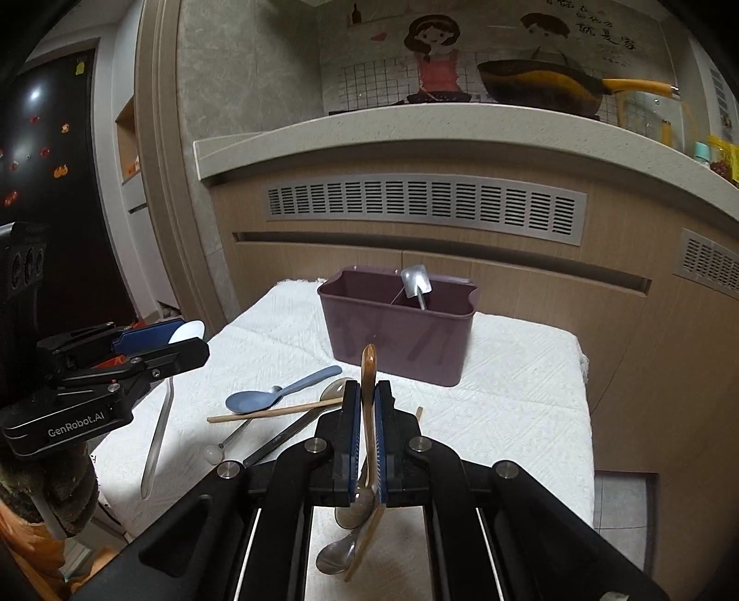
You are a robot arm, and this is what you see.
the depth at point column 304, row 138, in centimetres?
40.7
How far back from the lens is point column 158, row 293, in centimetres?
152.6
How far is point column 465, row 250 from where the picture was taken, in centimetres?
43.1
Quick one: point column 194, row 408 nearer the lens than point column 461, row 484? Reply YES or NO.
NO
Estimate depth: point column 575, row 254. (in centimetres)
33.4
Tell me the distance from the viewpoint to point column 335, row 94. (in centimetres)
85.1
